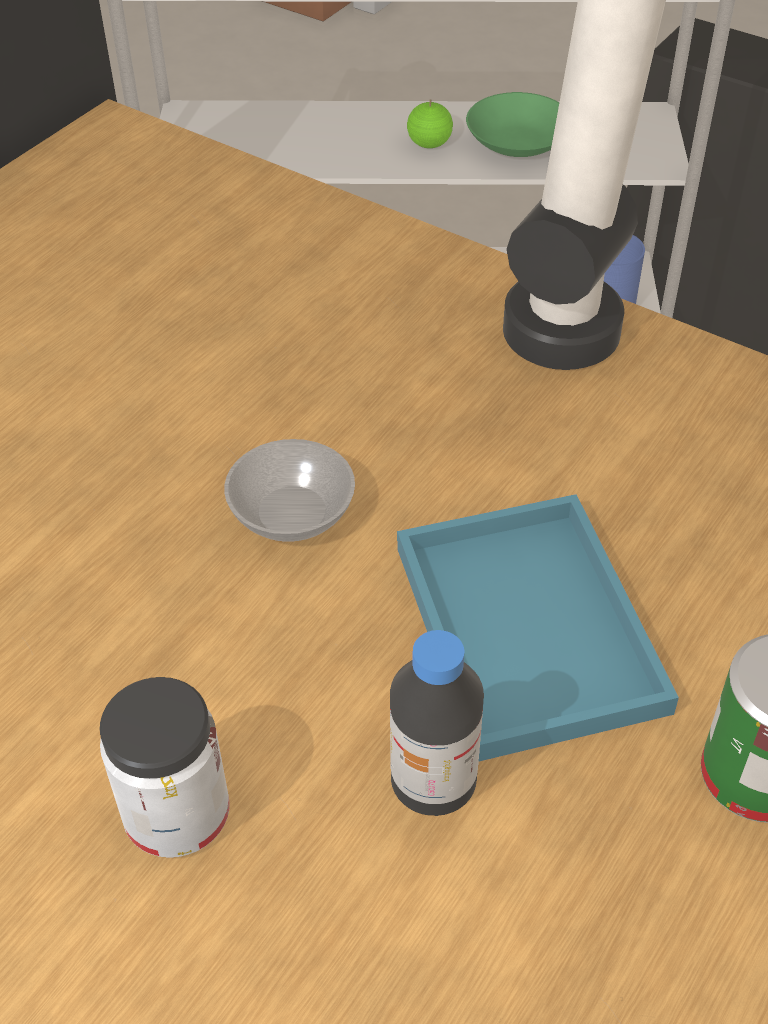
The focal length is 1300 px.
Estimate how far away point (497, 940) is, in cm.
78.3
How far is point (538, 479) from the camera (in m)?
1.04
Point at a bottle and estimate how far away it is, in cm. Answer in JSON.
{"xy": [435, 726], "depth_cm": 76.6}
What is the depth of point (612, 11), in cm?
90.0
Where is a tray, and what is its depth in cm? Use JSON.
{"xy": [537, 623], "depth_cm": 94.0}
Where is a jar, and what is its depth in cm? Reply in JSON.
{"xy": [164, 766], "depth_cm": 74.3}
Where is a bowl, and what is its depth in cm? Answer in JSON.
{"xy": [289, 489], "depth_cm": 103.0}
